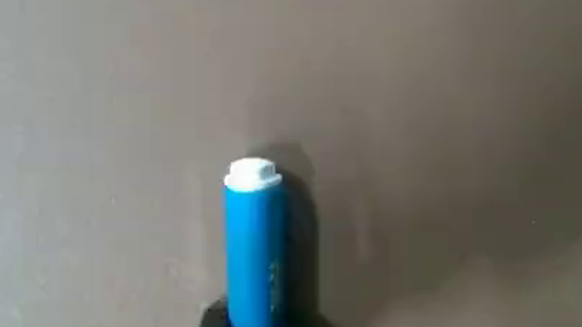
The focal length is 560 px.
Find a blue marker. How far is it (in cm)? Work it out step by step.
Pixel: (254, 200)
Endpoints: (230, 320), (280, 320)
Size in pixels = 280 - 230 = 50 px
True size ~ 1.2 cm
Depth = focal length * true size / size in pixels = 560 * 1.2 / 50 = 13.4 cm
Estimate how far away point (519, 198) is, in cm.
15.4
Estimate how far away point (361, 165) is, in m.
0.15
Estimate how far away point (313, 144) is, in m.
0.15
